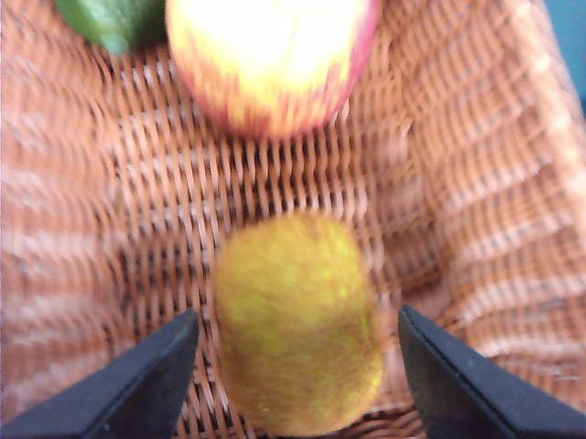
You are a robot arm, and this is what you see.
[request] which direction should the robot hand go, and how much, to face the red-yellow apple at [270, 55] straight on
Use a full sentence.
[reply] You point straight at the red-yellow apple at [270, 55] after moving 9 mm to the left and 73 mm up.
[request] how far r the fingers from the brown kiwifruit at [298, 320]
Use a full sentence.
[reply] The Euclidean distance from the gripper fingertips to the brown kiwifruit at [298, 320] is 5 mm.
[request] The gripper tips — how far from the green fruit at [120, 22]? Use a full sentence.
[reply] The gap from the gripper tips to the green fruit at [120, 22] is around 125 mm.
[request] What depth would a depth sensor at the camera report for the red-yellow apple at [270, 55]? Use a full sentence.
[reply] The distance from the camera to the red-yellow apple at [270, 55] is 121 mm.
